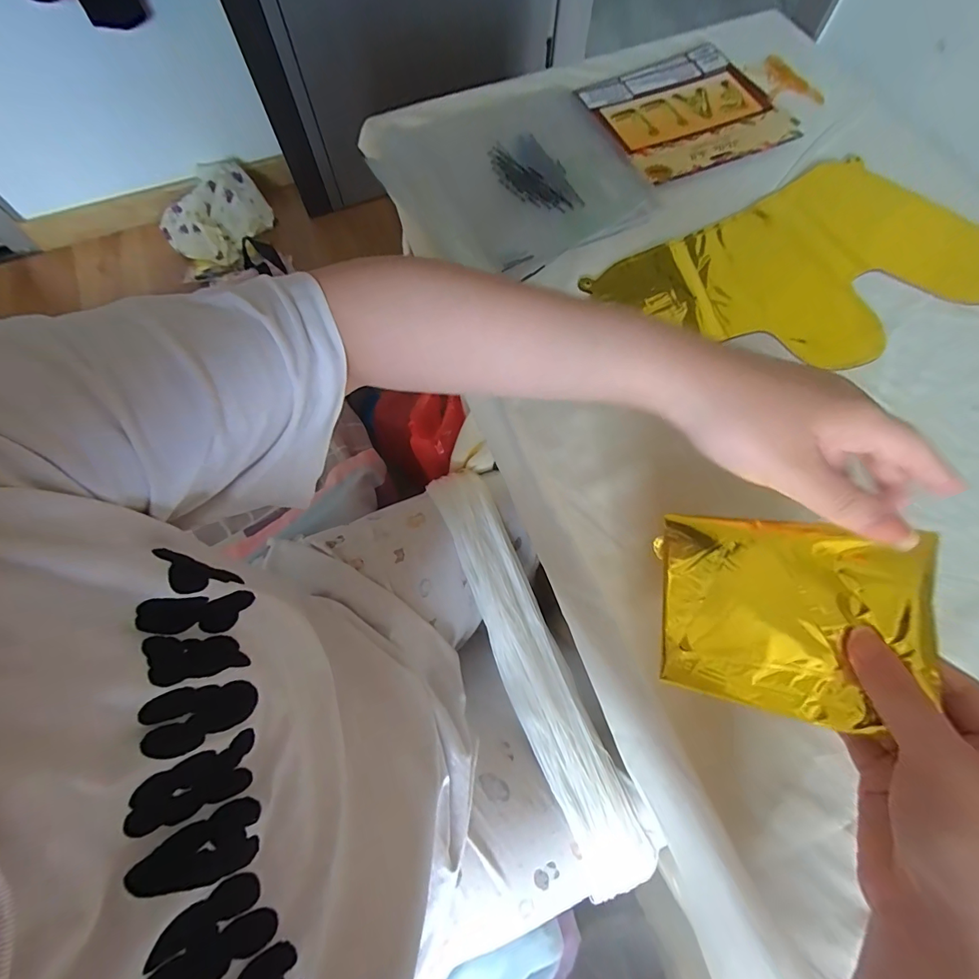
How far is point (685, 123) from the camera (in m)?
0.490
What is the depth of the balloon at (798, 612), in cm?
24.4
